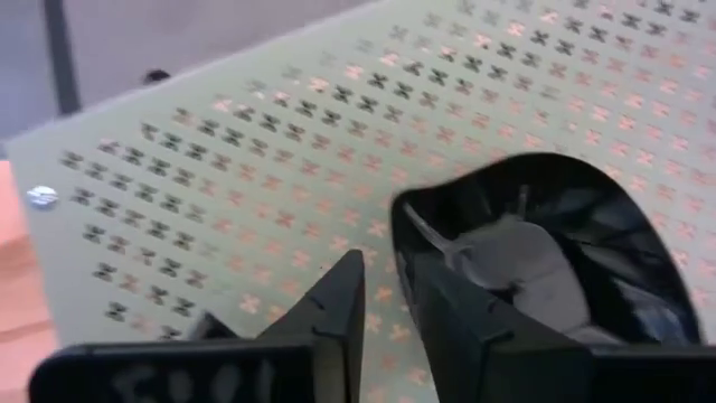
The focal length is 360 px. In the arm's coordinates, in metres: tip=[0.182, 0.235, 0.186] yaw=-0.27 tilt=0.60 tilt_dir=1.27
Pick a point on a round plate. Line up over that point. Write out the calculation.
Round plate: pixel (537, 258)
Going straight down, the gripper lands at: (387, 273)
Offset right in the picture ≈ 0.056 m
Offset up in the picture ≈ 0.005 m
Picture right, in the arm's axes = (cos(yaw), sin(yaw)) = (cos(-0.27), sin(-0.27)) = (0.964, -0.267)
Picture up, in the arm's axes = (-sin(yaw), cos(yaw)) = (0.267, 0.964)
Move = offset right * picture right + offset up * picture up = 0.056 * (0.964, -0.267) + 0.005 * (0.267, 0.964) = (0.055, -0.010) m
New position = tip + move = (0.182, 0.235) + (0.055, -0.010) = (0.237, 0.225) m
Distance to move = sqrt(0.055^2 + (-0.010)^2) = 0.056 m
Lined up to begin with (within 0.02 m)? 0.056 >= 0.02, so no
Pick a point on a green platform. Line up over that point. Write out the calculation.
Green platform: pixel (224, 168)
Going straight down, the gripper lands at: (387, 273)
Offset right in the picture ≈ -0.064 m
Offset up in the picture ≈ 0.041 m
Picture right, in the arm's axes = (cos(yaw), sin(yaw)) = (cos(-0.27), sin(-0.27)) = (0.964, -0.267)
Picture up, in the arm's axes = (-sin(yaw), cos(yaw)) = (0.267, 0.964)
Move = offset right * picture right + offset up * picture up = -0.064 * (0.964, -0.267) + 0.041 * (0.267, 0.964) = (-0.051, 0.057) m
New position = tip + move = (0.182, 0.235) + (-0.051, 0.057) = (0.131, 0.292) m
Distance to move = sqrt((-0.051)^2 + 0.057^2) = 0.076 m
Lined up to begin with (within 0.02 m)? 0.076 >= 0.02, so no
